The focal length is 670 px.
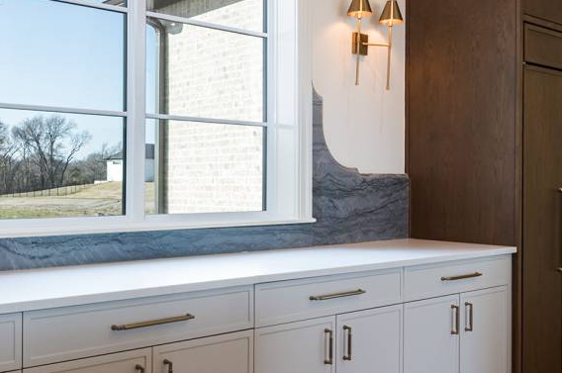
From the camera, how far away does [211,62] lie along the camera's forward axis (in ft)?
10.3

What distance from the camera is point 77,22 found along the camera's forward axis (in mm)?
2589

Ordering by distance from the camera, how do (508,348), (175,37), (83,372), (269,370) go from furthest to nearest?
(508,348)
(175,37)
(269,370)
(83,372)

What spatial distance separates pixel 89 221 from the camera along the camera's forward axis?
8.43ft

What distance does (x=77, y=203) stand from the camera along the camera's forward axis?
8.44 feet

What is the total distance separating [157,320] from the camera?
1995mm

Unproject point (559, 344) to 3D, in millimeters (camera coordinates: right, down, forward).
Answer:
(1429, 840, 3838)

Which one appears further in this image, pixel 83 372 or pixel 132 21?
pixel 132 21

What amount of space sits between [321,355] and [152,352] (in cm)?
77

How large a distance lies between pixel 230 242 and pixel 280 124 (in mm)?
703

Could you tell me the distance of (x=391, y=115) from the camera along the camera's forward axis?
387 cm

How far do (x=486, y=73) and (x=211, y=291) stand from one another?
211 centimetres

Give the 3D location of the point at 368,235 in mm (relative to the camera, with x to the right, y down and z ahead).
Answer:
(445, 268, 3721)

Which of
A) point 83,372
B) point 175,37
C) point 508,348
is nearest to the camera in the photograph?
point 83,372

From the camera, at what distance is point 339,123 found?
358cm

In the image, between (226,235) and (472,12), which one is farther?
(472,12)

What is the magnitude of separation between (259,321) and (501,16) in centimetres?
211

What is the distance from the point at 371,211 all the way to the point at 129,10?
1.72m

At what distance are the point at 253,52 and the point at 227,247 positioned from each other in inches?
39.4

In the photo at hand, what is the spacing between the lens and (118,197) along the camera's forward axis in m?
2.71

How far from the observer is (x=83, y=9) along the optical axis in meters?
2.61

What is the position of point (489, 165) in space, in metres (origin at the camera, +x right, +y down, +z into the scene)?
(1.01, -0.10, 3.62)
